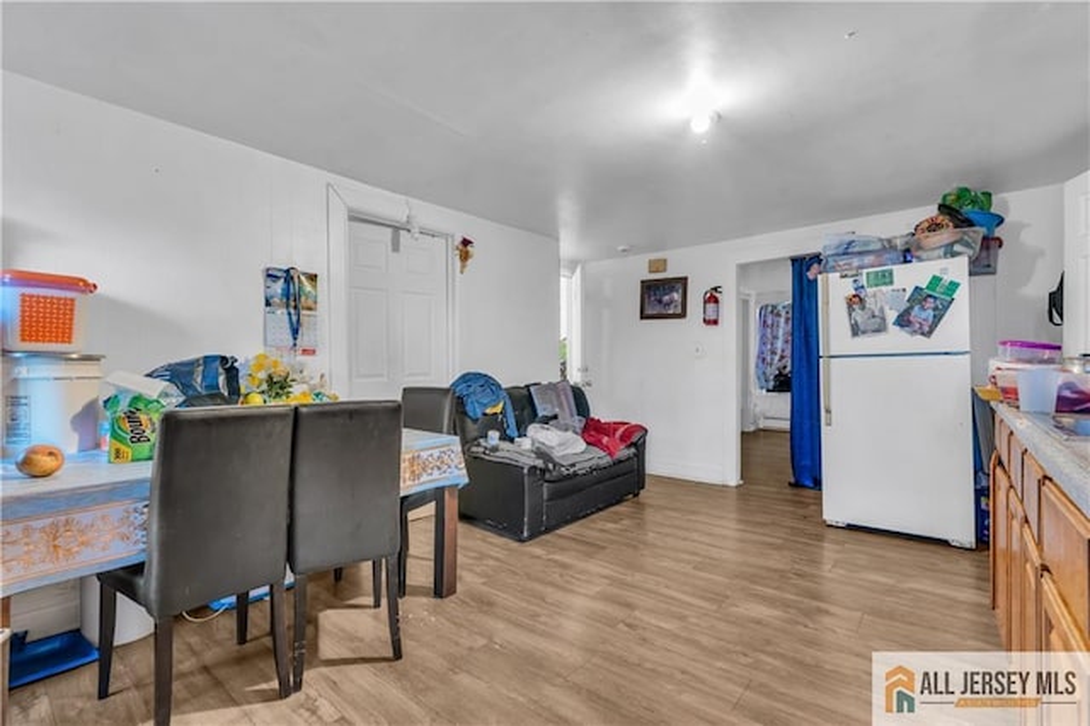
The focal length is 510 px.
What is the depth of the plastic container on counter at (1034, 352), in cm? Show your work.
Opposite edges: (998, 350), (1062, 354)
Physical size: about 32.3 cm
Size in pixels = sqrt((1062 - 998)^2 + (354 - 350)^2) = 64 px
Distance = focal length * physical size / size in pixels = 510 * 32.3 / 64 = 257.4 cm
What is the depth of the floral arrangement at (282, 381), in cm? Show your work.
Opposite edges: (239, 396), (338, 396)
Physical size: about 39.2 cm
Size in pixels = 338 - 239 = 99 px
Distance = focal length * physical size / size in pixels = 510 * 39.2 / 99 = 201.9 cm
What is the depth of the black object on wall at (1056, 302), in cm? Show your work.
Opposite edges: (1061, 272), (1060, 326)
Physical size: about 32.7 cm
Size in pixels = sqrt((1061 - 1060)^2 + (326 - 272)^2) = 54 px
Distance = focal length * physical size / size in pixels = 510 * 32.7 / 54 = 308.8 cm
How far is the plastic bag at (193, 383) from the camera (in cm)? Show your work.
Opposite edges: (147, 376), (239, 371)
Physical size: about 40.1 cm
Size in pixels = sqrt((239 - 147)^2 + (376 - 371)^2) = 92 px
Distance = focal length * physical size / size in pixels = 510 * 40.1 / 92 = 222.3 cm
